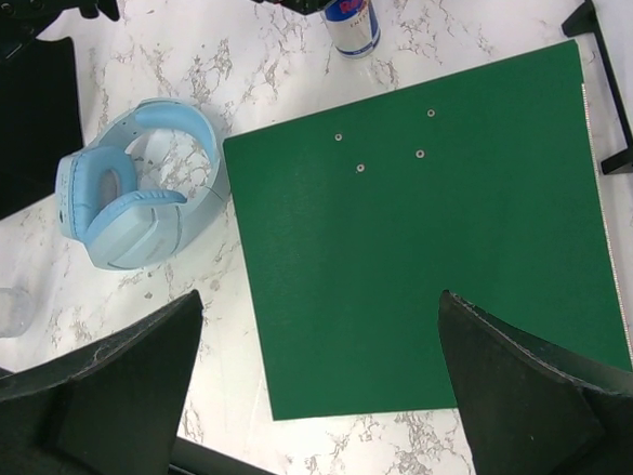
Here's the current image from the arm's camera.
lens-to-pixel (x=237, y=453) distance: 17 inches
distance from pixel (x=577, y=127) to pixel (x=372, y=41): 9 inches
pixel (x=189, y=430) to pixel (x=198, y=139) dist: 13 inches
depth at pixel (x=372, y=41): 18 inches
3D dist pixel (x=237, y=453) to pixel (x=480, y=394): 15 inches
depth of pixel (x=198, y=139): 20 inches
